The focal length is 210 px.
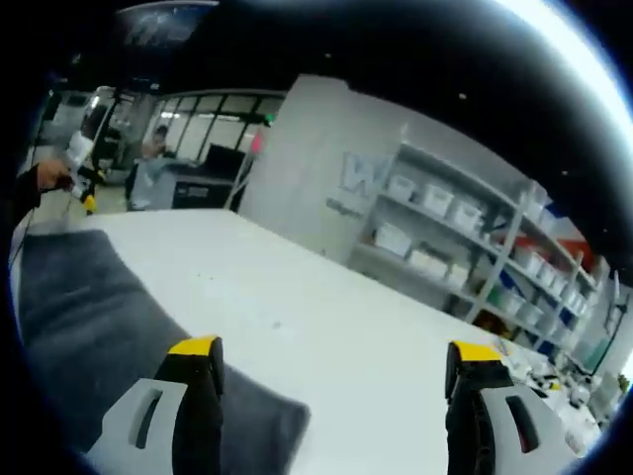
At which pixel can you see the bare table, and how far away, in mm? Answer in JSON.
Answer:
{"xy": [326, 327], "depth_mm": 469}

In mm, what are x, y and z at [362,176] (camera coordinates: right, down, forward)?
(392, -857, 2464)

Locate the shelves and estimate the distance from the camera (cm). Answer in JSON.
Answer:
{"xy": [465, 247], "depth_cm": 227.6}

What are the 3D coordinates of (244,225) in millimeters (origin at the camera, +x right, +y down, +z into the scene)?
(-410, -102, 946)

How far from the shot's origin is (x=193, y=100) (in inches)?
129.14

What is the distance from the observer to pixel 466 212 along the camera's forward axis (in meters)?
1.667

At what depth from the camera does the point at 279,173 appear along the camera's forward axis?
8.514ft

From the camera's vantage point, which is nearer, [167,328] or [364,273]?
[167,328]

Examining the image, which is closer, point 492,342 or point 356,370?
point 356,370

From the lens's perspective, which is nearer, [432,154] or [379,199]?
[432,154]

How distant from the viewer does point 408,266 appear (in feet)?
6.605

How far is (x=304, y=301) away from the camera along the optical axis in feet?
1.777

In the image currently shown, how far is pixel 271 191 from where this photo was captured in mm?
2652

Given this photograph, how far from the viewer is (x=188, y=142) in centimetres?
344.1

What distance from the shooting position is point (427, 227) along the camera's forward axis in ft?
7.765

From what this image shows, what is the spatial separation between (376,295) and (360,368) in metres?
0.431

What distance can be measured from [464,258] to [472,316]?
0.805 m

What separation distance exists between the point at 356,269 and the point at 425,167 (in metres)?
1.502

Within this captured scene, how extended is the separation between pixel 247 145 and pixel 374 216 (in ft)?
8.431
